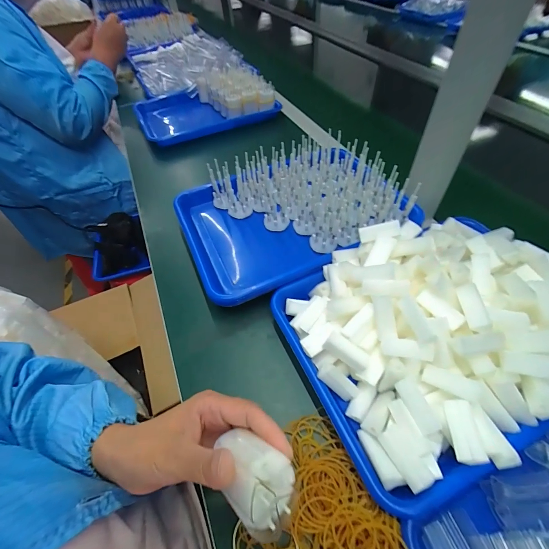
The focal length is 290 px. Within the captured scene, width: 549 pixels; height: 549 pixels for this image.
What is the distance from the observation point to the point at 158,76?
0.843 metres

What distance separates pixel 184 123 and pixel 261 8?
4.855ft

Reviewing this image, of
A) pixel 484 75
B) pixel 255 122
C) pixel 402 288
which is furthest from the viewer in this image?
pixel 255 122

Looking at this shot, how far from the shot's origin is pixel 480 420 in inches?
9.56

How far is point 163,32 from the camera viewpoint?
1247 mm

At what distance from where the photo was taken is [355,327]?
0.974 feet

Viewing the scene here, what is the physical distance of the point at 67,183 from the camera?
0.878 meters

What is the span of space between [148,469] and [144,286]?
21.62 inches

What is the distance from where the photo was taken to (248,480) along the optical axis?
0.176 metres

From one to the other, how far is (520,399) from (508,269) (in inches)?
5.53

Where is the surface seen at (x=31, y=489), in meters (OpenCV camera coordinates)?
(-0.150, 0.133, 0.179)

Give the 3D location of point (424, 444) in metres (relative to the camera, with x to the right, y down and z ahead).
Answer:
(0.128, 0.146, 0.249)

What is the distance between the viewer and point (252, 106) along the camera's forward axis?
70.0cm

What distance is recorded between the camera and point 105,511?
8.26 inches

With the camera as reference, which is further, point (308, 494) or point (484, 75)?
point (484, 75)

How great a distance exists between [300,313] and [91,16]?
2.468 m

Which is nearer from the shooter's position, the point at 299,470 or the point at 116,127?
the point at 299,470

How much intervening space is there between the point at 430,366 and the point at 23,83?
102.7 centimetres

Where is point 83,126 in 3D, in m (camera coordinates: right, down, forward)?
(-0.513, -0.396, 0.779)

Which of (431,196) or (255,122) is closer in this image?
(431,196)

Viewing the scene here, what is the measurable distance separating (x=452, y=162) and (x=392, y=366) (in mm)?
314

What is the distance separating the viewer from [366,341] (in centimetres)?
29.6

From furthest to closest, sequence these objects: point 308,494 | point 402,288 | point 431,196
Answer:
point 431,196, point 402,288, point 308,494
